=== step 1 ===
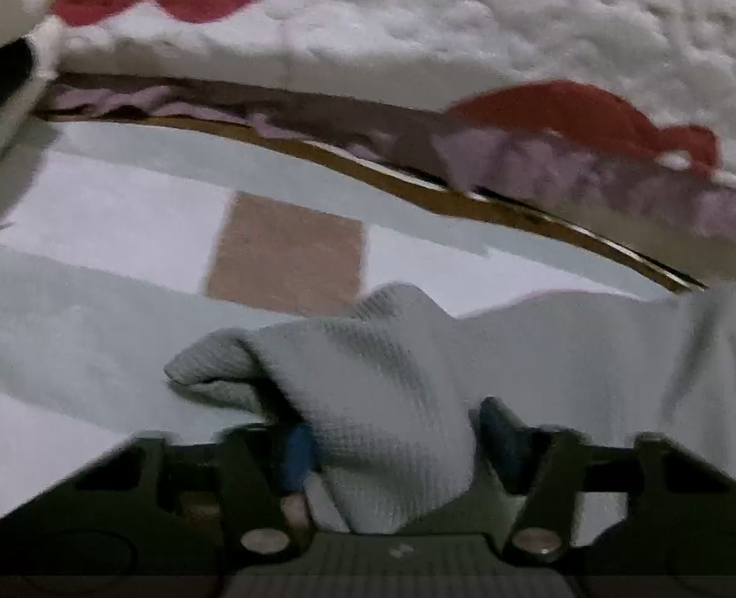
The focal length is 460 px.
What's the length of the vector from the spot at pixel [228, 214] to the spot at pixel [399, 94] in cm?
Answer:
11.2
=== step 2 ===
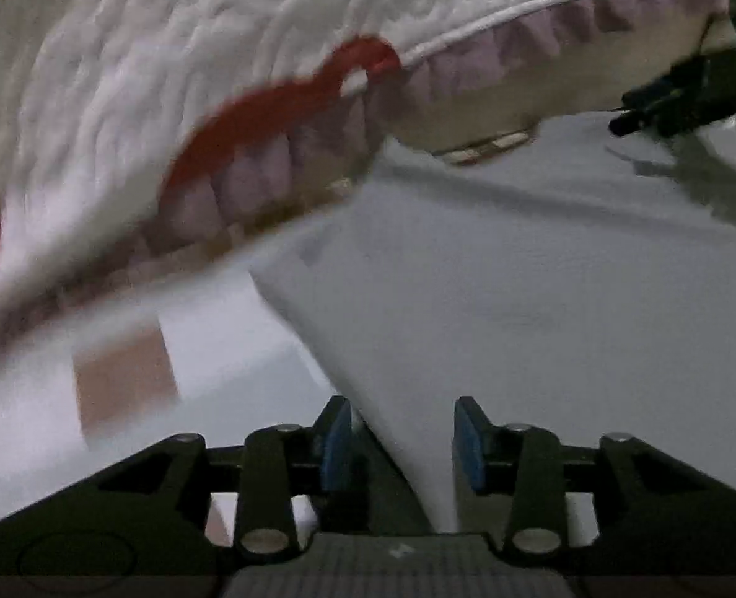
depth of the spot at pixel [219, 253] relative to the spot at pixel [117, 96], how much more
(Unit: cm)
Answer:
8.3
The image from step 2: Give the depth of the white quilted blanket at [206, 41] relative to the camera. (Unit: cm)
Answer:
24.2
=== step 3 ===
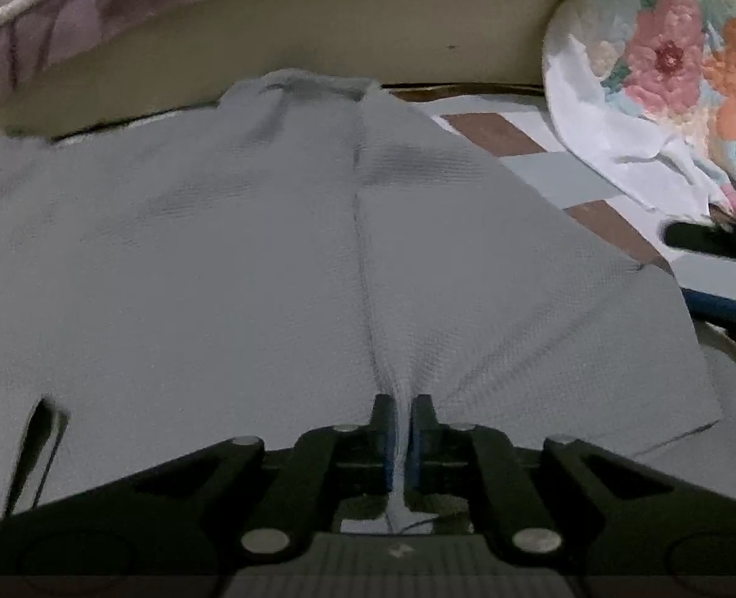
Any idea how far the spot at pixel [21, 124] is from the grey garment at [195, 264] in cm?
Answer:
16.9
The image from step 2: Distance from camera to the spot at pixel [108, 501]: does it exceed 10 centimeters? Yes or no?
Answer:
no
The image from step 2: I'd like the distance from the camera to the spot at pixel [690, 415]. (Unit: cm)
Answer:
21.0
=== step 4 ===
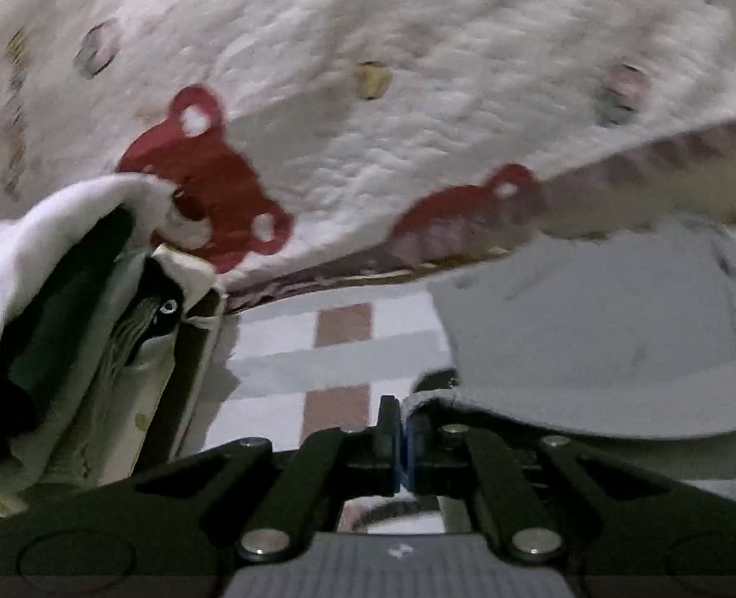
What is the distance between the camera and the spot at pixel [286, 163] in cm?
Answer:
52.3
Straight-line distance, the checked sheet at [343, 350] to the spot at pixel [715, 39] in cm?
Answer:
57.7
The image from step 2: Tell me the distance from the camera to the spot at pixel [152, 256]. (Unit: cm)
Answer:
32.1
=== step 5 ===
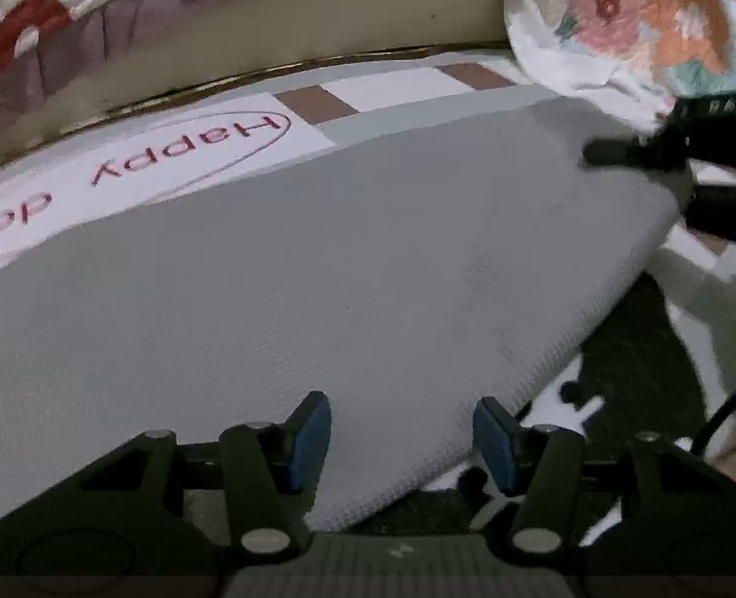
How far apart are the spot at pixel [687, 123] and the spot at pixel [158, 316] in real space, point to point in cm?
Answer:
25.6
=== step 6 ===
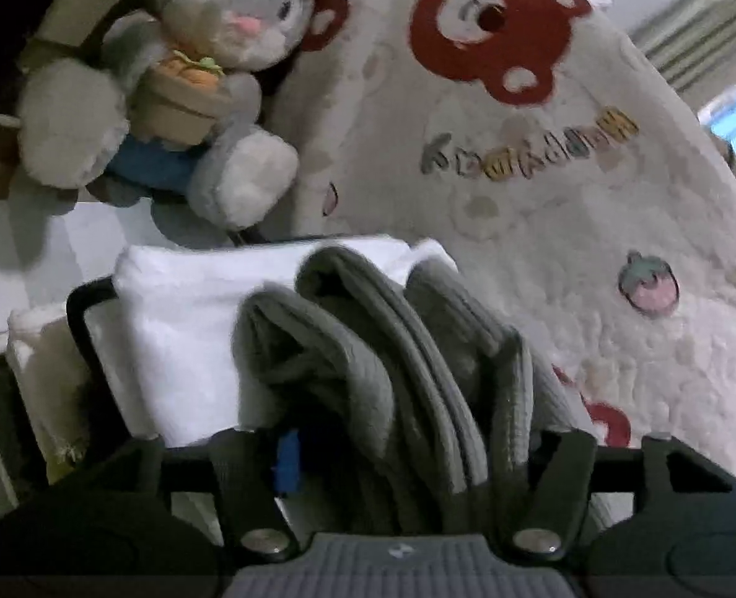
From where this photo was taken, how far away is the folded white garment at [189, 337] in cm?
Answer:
12.8
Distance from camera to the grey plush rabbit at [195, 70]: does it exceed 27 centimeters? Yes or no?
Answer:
yes
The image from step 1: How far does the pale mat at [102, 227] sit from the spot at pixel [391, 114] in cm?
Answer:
16.4
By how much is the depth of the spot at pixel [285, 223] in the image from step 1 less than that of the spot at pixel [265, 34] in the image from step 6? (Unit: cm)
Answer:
19.4
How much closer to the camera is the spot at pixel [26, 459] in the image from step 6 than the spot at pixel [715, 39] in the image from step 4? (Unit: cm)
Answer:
18.7
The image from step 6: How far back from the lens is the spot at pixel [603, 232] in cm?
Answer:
44.5
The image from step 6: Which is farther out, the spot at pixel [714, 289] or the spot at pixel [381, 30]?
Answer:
spot at pixel [381, 30]
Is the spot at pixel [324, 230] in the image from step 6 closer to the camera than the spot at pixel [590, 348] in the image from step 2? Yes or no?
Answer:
no
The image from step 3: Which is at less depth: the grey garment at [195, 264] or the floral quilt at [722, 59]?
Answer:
grey garment
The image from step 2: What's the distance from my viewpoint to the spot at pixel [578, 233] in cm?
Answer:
32.4
